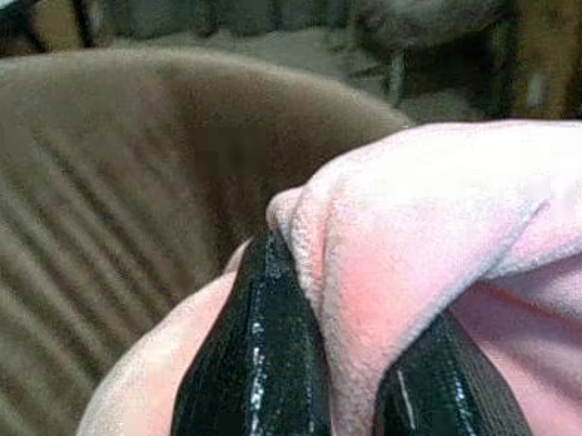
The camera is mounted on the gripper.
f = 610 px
> Distance to the point at (69, 332) exceeds distance to the point at (250, 258) by how much (mm)? Leave out the unit.
460
> Say whether the point at (460, 358) is located less than 40 mm from the camera that shot this. Return a boolean.
False
> How far does the camera sit from the point at (33, 267) (mm)? Leave out the unit.
514
